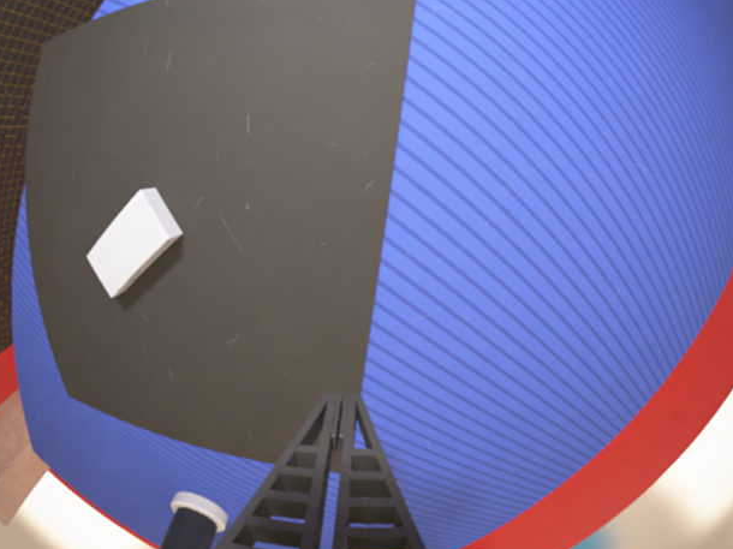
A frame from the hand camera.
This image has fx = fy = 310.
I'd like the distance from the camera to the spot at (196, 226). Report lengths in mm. 219 millimetres
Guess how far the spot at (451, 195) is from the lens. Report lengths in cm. 21.7 centimetres
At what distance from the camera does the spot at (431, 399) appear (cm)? 27.1 centimetres
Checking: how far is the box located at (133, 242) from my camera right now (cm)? 19.9 centimetres
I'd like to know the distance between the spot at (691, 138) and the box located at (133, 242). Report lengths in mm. 559 millimetres
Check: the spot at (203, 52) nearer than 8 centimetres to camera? no
